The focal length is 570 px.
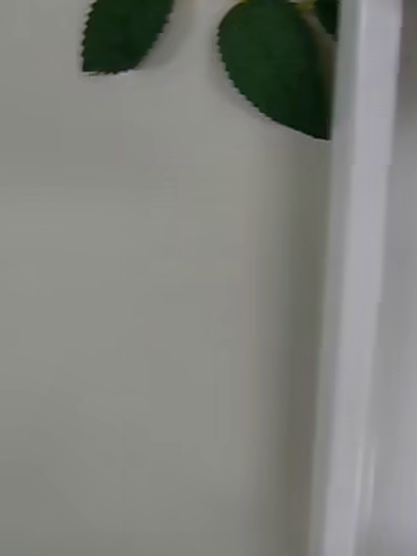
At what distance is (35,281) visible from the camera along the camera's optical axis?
0.25 meters

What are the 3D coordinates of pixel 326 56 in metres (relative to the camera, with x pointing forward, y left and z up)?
(0.215, -0.042, 0.079)

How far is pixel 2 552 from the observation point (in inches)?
10.56

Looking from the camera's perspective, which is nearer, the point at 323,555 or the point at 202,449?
the point at 323,555

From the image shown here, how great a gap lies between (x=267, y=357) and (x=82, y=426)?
3.61 inches

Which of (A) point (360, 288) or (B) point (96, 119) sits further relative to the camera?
(B) point (96, 119)

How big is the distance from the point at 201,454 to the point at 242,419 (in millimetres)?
26

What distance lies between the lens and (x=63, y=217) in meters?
0.24

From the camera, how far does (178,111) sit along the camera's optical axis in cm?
23.1

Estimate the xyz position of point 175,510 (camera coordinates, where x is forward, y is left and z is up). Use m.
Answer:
(0.250, 0.015, -0.108)

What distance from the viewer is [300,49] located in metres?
0.21

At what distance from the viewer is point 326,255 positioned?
0.749 feet

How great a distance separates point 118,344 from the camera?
24.6 cm

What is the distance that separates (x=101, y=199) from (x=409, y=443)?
0.16 m

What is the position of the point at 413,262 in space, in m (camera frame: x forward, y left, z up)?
(0.217, -0.077, 0.005)

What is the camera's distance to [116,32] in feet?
0.75

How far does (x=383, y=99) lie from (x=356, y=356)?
81 mm

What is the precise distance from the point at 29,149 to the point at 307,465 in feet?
0.59

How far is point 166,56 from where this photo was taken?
229 millimetres

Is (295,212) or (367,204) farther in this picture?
(295,212)

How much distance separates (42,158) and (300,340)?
0.13 m
